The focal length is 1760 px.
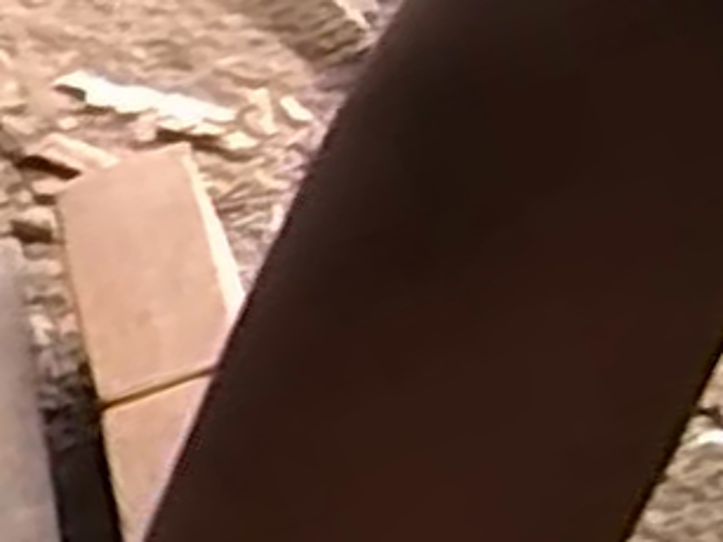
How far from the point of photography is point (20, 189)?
19.09 inches

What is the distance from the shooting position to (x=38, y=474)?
38.2cm

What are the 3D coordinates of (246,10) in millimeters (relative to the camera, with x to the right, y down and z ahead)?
(-38, -87, 586)

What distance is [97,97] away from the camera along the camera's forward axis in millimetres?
531

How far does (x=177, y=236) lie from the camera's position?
396 millimetres

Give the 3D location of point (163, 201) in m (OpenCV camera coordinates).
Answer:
(-0.046, -0.016, 0.403)

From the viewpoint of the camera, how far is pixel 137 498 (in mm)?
359

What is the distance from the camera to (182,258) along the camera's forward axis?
393 millimetres

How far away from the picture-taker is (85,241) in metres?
0.40

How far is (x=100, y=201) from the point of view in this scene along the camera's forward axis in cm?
40.6

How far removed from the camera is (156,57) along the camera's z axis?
0.56m
